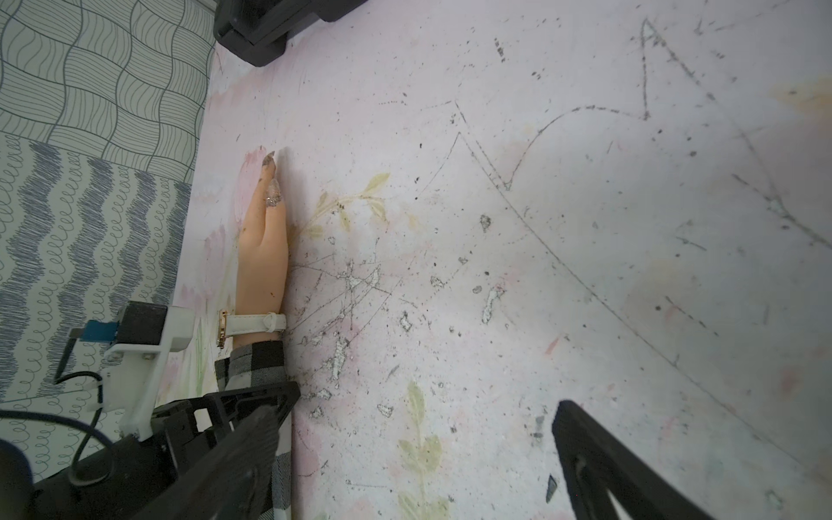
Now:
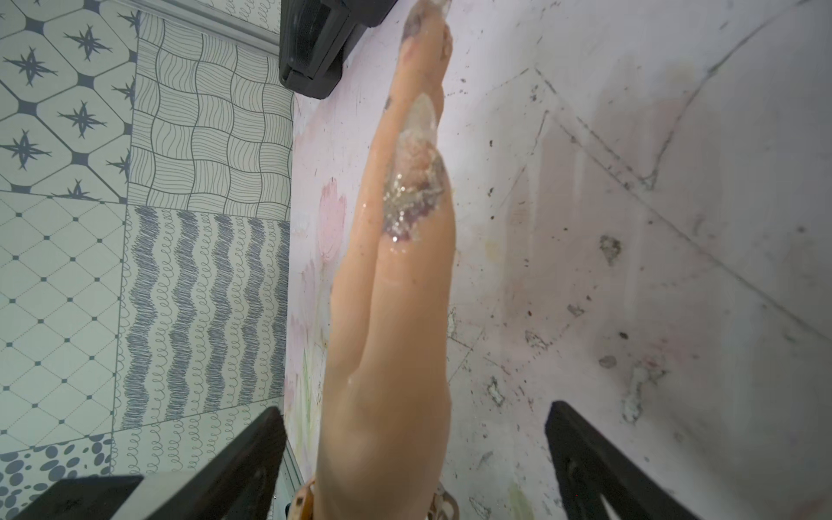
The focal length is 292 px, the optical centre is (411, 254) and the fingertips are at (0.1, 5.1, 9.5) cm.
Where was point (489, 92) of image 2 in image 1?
[423, 109]
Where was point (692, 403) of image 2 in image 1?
[514, 306]
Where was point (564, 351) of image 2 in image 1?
[453, 287]
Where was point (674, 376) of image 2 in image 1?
[508, 293]
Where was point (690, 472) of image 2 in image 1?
[510, 343]
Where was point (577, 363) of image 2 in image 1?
[461, 293]
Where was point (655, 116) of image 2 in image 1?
[514, 150]
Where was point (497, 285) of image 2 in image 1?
[415, 246]
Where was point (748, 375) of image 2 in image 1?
[537, 287]
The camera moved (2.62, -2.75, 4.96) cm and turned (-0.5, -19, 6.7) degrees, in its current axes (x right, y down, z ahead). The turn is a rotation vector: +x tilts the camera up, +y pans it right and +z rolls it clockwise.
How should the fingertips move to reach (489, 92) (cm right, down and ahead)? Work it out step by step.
Match in image 1: (423, 109)
Lens distortion: small
With the camera's turn undone = (423, 109) rotated by (0.5, 19, -6.7) degrees = (506, 90)
Parallax in x = 506 - 489 = 17 px
Pixels from centre = 506 - 411 = 95 px
Depth = (focal length × move right - pixels from centre × move ahead) / parallax = (292 × 2.62 - 95 × 4.96) / 17 = (765.04 - 471.2) / 17 = 293.84 / 17 = 17.3 cm
Right of the camera ≈ 4.6 cm
Down from the camera ≈ -9.0 cm
From the fingertips = (right, down, depth) - fingertips = (4.6, -9.0, 17.3) - (0.1, 5.1, 9.5) = (4.5, -14.1, 7.8) cm
Would the fingertips close on that exact spot? no
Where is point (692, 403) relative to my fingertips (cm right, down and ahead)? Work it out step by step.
Match in image 1: (514, 306)
Lens distortion: small
With the camera's turn undone = (514, 306) rotated by (0.5, 19, -6.7) degrees = (649, 292)
Parallax in y = 292 - 403 = -111 px
Pixels from centre = 292 - 254 = 38 px
Depth = (focal length × move down - pixels from centre × move ahead) / parallax = (292 × (-2.75) - 38 × 4.96) / (-111) = (-803 - 188.48) / (-111) = -991.48 / (-111) = 8.9 cm
Right of the camera ≈ 8.6 cm
Down from the camera ≈ 4.3 cm
From the fingertips = (right, down, depth) - fingertips = (8.6, 4.3, 8.9) - (0.1, 5.1, 9.5) = (8.5, -0.8, -0.6) cm
Would the fingertips close on that exact spot? no
